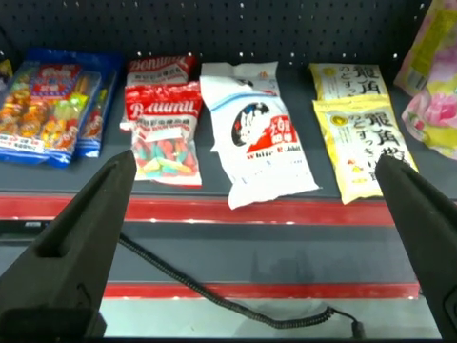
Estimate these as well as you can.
[request] Suppose the yellow packet at (x=361, y=133) stays put and the white packet at (x=259, y=149) is blown away from it. Would the white packet at (x=259, y=149) drift to the right in the photo?
a. yes
b. no
[reply] b
[request] Someone faces the lens and wants the yellow packet at (x=361, y=133). Starting from the white packet at (x=259, y=149), which way should they reach, their right or left?
a. right
b. left
[reply] b
